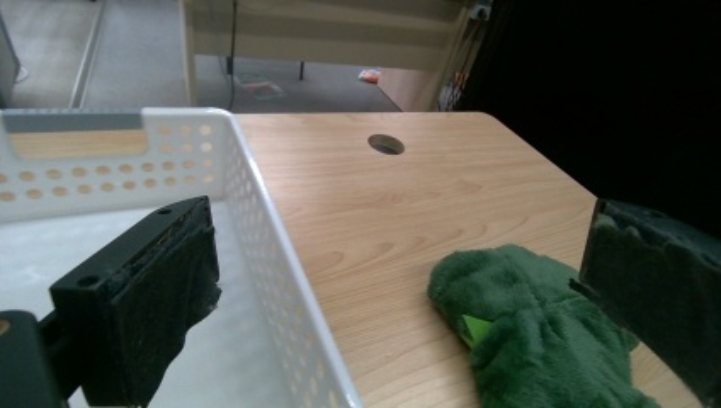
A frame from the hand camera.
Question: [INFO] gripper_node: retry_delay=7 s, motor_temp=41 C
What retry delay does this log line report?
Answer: 7 seconds

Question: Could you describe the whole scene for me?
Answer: A light wood table with a round hole near its far edge holds a white perforated basket on the left and a fuzzy dark green plush item on the right. The black jaws of a gripper reach in from both sides. Behind the table there is a grey floor, another piece of pale furniture and a large dark area on the right.

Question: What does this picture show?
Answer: It shows a robot gripper's two dark jaws above a wooden table that holds a white plastic basket and a fuzzy green plush item.

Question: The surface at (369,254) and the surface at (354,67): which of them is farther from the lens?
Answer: the surface at (354,67)

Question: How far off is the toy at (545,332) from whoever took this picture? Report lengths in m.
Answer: 0.237 m

